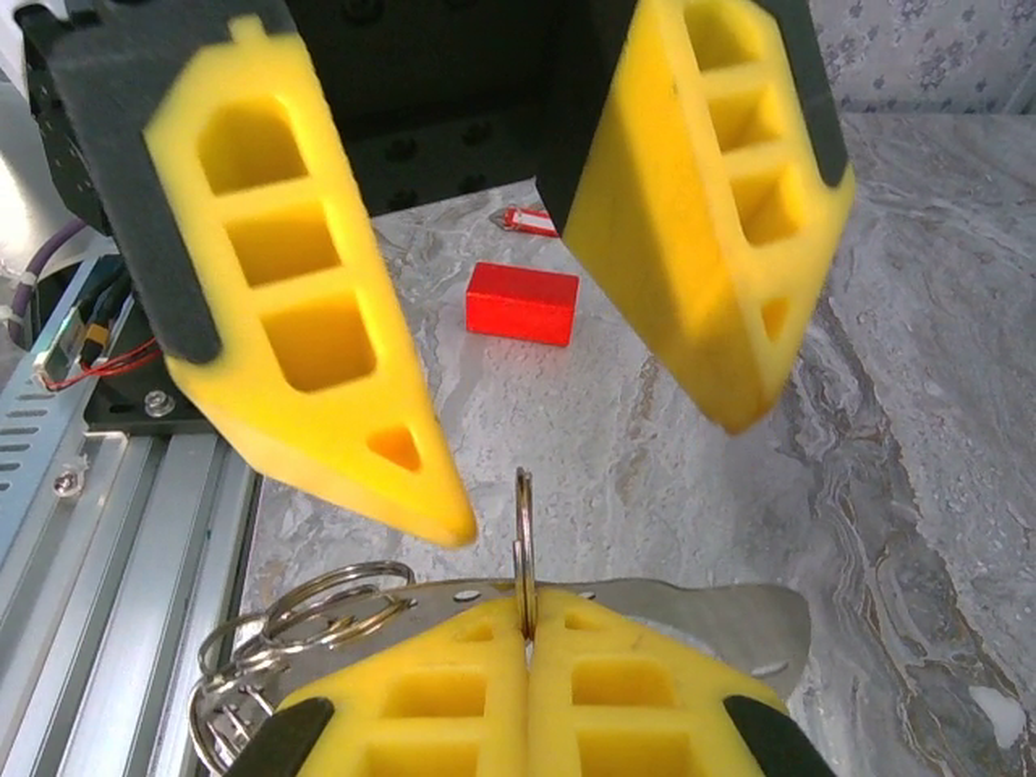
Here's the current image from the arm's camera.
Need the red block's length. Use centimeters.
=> That's around 5.9 centimeters.
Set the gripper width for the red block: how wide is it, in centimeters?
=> My estimate is 3.8 centimeters.
